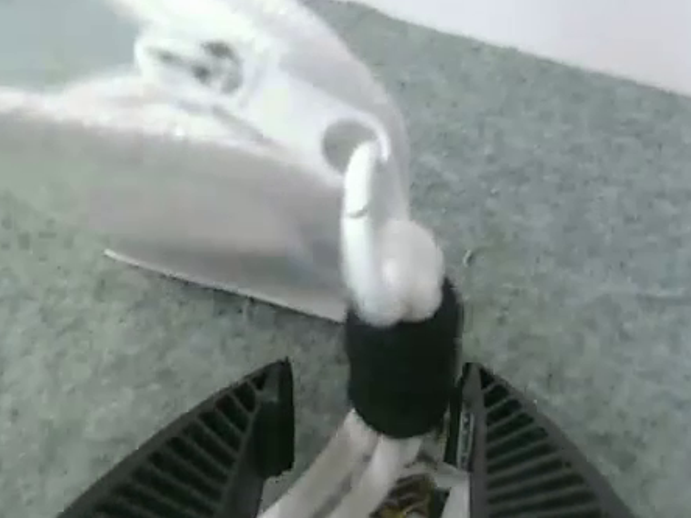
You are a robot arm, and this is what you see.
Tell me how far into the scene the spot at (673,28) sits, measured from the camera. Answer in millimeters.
Roughly 363 mm.
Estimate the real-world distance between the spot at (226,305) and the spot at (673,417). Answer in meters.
Roughly 0.169 m.
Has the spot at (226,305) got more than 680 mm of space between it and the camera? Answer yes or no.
No.
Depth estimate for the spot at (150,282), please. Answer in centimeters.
About 28.9 cm from the camera.
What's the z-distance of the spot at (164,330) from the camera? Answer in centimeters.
27.2 cm.
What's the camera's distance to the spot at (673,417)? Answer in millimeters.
Estimated at 246 mm.
